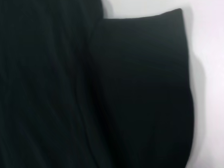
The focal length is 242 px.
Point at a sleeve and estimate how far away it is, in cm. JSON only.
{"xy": [143, 87], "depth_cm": 21.6}
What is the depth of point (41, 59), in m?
0.294
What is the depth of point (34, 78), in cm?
29.4
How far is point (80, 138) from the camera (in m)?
0.241
